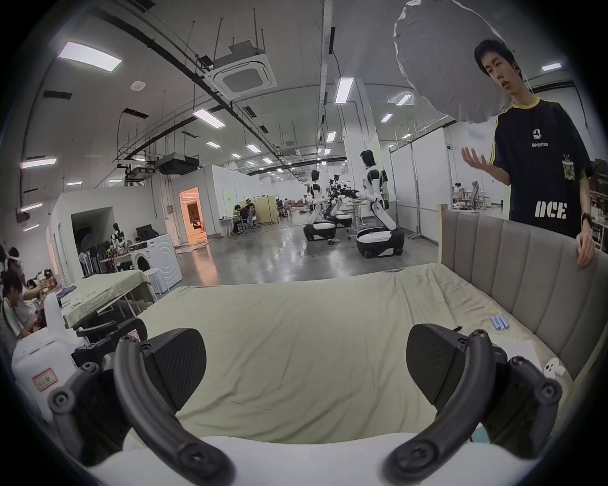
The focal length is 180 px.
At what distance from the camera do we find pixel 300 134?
25.658ft

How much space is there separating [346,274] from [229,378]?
1.889 m

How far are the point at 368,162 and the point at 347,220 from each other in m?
2.737

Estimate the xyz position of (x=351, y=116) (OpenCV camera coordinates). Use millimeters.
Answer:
(1646, -4370, 5104)

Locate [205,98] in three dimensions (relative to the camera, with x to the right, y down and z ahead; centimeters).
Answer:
(-268.7, -398.3, 338.9)

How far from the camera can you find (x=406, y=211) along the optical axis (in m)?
3.471

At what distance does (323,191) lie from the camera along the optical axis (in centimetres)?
398.0

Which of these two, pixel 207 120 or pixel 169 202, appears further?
pixel 169 202

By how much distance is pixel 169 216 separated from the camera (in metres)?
6.408

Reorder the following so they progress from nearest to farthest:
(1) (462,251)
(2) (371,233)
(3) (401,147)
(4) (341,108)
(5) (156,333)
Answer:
1. (5) (156,333)
2. (1) (462,251)
3. (2) (371,233)
4. (3) (401,147)
5. (4) (341,108)

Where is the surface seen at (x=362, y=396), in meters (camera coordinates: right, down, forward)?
(0.149, 0.392, 0.336)

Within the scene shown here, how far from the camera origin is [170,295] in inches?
42.80

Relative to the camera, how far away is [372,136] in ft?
16.960

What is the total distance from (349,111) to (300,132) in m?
3.312

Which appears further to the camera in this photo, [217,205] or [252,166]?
[252,166]

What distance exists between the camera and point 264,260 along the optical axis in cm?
334.7

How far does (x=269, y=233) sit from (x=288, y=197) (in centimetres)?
246.0

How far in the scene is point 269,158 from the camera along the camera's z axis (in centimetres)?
797.6

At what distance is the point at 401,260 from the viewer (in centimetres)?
224.4

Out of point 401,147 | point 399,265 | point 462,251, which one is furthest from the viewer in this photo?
point 401,147

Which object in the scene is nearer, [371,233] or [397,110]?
[371,233]

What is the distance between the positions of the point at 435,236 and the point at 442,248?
2035 millimetres

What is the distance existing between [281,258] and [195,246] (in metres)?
4.489
